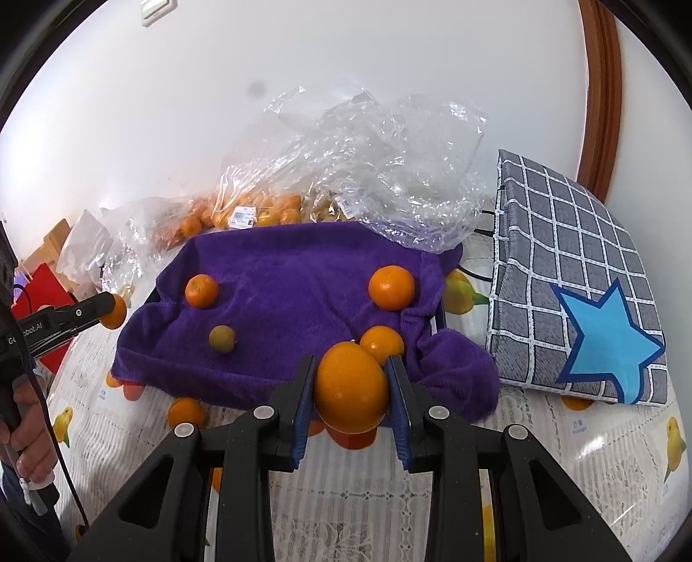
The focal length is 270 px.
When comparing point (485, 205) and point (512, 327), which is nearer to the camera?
point (512, 327)

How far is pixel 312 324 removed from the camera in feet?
0.81

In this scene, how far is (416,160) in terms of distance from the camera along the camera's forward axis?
278 mm

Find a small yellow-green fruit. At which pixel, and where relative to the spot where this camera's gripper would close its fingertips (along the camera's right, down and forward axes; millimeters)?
(222,338), offset (-120, 4, 91)

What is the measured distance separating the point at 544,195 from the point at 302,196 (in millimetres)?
349

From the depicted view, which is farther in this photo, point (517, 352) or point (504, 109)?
point (504, 109)

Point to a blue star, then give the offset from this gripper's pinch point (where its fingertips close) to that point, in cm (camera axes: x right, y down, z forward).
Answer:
(575, 320), offset (21.4, -1.1, 5.9)

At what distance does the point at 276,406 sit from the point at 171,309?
0.27 m

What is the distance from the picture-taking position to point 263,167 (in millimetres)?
381

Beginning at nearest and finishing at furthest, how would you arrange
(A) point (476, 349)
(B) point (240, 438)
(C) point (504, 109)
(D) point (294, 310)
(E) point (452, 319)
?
(B) point (240, 438) < (A) point (476, 349) < (E) point (452, 319) < (D) point (294, 310) < (C) point (504, 109)

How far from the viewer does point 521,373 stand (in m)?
0.17

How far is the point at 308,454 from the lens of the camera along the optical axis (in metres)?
0.17

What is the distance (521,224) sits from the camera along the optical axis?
24.3 cm

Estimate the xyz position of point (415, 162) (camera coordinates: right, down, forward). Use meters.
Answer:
(0.075, -0.155, 0.280)

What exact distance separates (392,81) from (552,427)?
484 mm

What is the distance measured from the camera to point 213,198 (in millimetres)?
412

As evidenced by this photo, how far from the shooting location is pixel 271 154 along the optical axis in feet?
1.22

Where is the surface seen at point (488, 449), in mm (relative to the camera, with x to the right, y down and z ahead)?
(41, 47, 63)

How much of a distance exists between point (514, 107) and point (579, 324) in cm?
37.8
